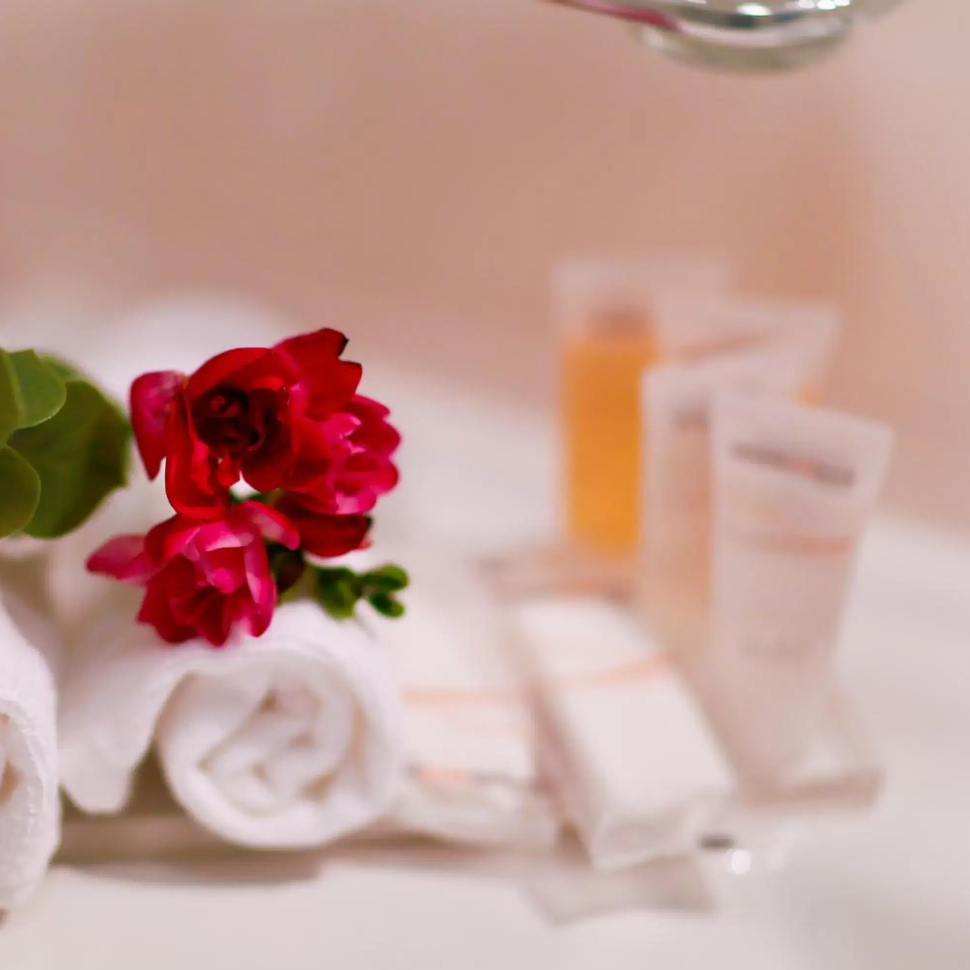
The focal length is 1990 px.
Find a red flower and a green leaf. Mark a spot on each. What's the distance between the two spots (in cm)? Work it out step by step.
Red flower: at (245, 421), depth ≈ 42.1 cm
Green leaf: at (75, 459), depth ≈ 44.3 cm
Difference in the image plane ≈ 3.9 cm
Depth difference = 44.3 - 42.1 = 2.2 cm
Distance = √(difference in the image plane² + depth difference²) = √(3.9² + 2.2²) = 4.5 cm
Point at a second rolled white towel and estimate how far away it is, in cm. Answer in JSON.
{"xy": [238, 727], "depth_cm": 44.6}
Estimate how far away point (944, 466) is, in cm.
61.2
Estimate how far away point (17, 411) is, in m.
0.41
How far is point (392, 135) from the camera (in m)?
0.66
